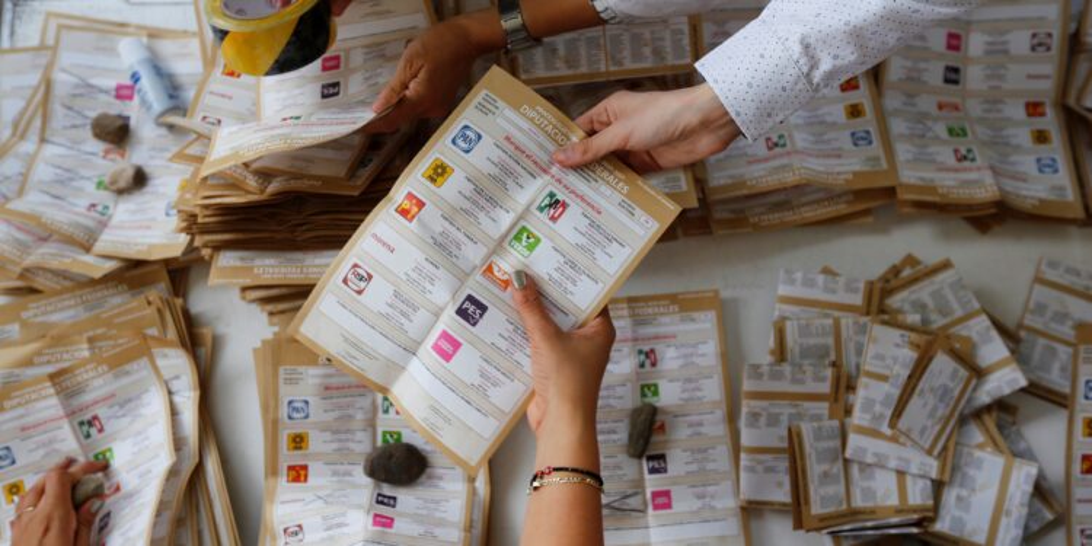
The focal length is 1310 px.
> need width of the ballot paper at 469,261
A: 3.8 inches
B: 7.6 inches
B
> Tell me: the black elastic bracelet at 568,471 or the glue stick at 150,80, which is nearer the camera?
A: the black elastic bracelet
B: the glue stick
A
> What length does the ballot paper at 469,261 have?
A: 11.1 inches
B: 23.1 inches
A
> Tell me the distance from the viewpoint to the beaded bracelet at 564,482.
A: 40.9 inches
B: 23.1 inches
A
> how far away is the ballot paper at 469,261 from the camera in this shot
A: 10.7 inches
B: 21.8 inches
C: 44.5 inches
C
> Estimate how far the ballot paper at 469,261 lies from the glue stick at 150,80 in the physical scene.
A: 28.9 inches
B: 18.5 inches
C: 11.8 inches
B
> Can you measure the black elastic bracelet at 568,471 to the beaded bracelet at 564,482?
0.4 inches
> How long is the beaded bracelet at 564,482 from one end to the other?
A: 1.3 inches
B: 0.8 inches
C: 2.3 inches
C
